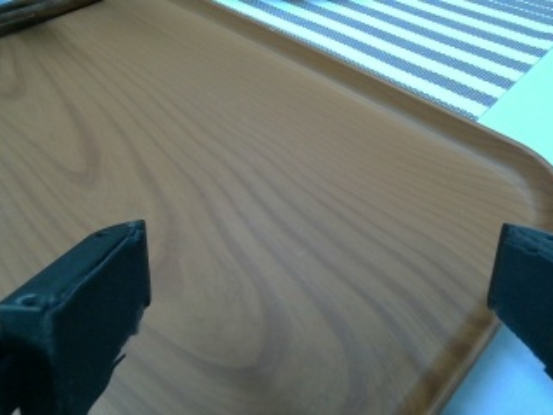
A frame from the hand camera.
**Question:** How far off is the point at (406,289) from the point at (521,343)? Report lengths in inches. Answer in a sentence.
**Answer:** The real-world distance between the point at (521,343) and the point at (406,289) is approximately 1.6 in.

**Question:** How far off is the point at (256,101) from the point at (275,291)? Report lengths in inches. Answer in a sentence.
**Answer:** The real-world distance between the point at (275,291) and the point at (256,101) is approximately 4.6 in.

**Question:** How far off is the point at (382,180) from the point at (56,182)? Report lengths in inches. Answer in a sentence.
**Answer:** The real-world distance between the point at (56,182) and the point at (382,180) is approximately 6.0 in.

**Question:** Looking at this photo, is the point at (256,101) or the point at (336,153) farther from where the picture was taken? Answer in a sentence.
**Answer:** Comparing the point at (256,101) with the point at (336,153), the object at greater depth is the point at (256,101).

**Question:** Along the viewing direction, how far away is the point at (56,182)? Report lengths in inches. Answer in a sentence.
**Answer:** The point at (56,182) lies at roughly 7.1 in from the camera.

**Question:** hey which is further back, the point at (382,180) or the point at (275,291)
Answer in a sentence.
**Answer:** As for the point at (382,180) and the point at (275,291), the farther away is the point at (382,180).

